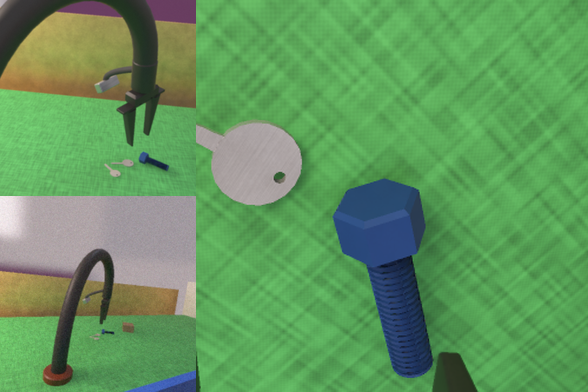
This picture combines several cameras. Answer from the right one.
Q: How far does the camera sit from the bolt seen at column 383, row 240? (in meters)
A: 0.184 m
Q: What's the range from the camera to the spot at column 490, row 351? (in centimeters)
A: 25.4 cm
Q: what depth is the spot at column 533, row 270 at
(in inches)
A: 9.5 in
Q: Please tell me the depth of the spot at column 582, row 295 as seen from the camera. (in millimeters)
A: 254 mm
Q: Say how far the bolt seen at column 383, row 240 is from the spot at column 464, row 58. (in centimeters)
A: 6.2 cm
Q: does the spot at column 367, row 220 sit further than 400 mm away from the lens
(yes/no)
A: No
